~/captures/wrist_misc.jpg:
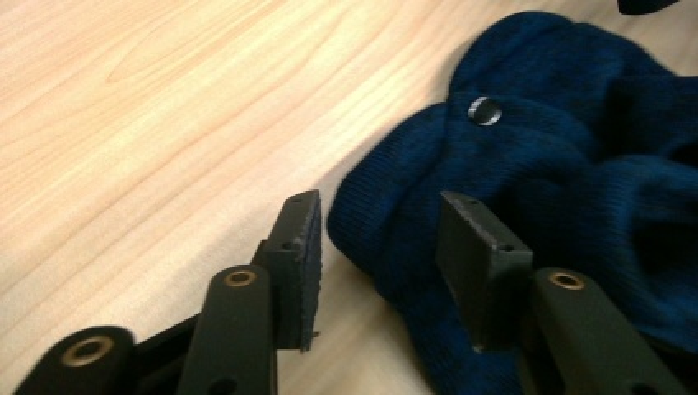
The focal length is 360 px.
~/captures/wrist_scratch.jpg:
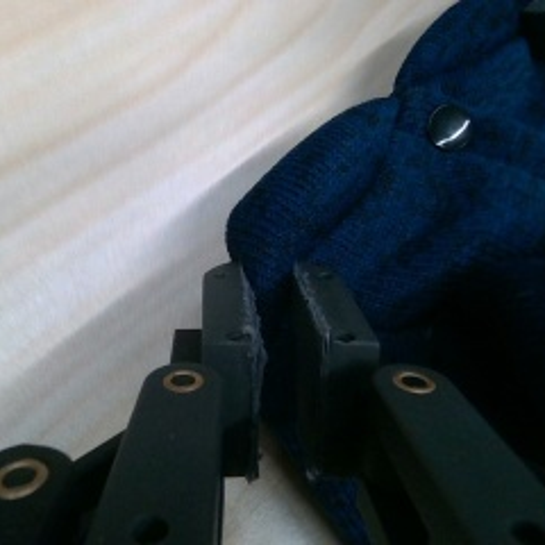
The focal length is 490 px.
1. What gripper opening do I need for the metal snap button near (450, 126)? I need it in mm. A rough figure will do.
Probably around 11 mm.
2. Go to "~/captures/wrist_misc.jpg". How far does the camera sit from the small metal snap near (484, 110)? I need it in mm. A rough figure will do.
143 mm, roughly.
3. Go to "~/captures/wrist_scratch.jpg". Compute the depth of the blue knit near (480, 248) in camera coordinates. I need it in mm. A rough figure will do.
About 112 mm.
